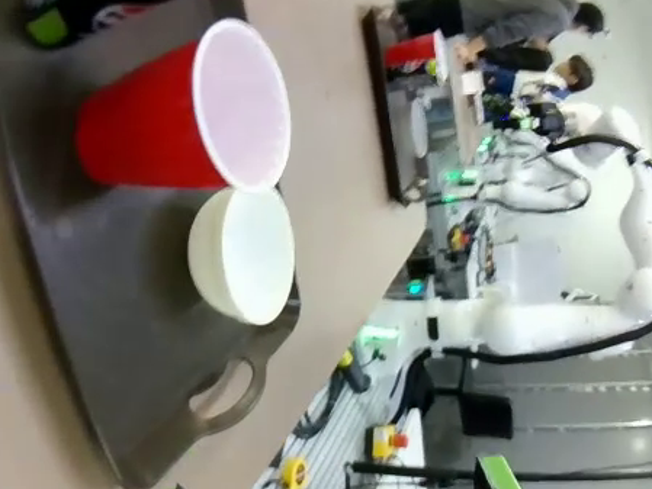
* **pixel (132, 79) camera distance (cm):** 28
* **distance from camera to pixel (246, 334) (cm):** 52
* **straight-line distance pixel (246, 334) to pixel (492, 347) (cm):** 71
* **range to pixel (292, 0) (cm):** 64
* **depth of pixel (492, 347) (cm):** 106
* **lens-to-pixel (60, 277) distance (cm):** 30
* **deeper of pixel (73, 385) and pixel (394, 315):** pixel (394, 315)
